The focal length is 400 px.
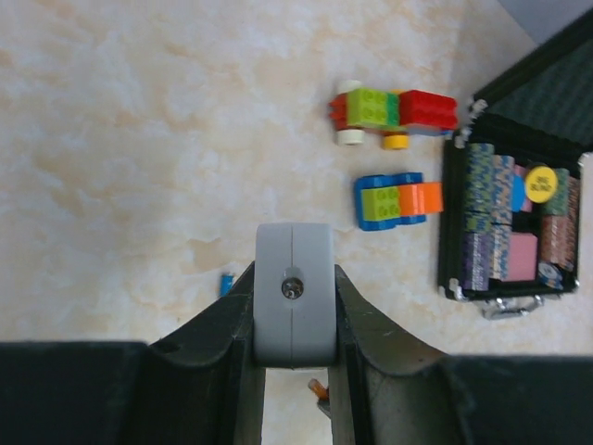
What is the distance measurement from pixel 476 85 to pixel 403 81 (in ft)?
0.466

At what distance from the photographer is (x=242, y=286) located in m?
0.117

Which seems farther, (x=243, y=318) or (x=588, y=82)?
(x=588, y=82)

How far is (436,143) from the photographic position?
496mm

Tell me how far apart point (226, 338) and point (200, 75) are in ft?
0.992

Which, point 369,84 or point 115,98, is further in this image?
point 369,84

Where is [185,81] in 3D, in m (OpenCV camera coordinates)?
(-0.091, -0.117, 0.329)

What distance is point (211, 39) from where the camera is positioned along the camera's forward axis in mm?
341

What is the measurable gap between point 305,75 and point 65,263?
0.268 meters

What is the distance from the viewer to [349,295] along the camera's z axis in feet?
0.357

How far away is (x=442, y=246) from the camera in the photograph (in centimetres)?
49.0

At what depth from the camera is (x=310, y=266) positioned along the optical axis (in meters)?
0.096

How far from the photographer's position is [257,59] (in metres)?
0.364

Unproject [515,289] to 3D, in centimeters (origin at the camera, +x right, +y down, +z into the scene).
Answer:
(28.9, 8.9, 52.5)

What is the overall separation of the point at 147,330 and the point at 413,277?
0.303 meters

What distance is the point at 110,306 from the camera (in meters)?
0.300

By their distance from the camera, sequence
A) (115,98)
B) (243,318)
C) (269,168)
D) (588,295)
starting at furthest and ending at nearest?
1. (588,295)
2. (269,168)
3. (115,98)
4. (243,318)

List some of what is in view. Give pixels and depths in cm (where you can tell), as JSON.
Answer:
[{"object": "remote control", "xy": [295, 324], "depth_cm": 9.3}, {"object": "blue battery", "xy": [226, 283]}]
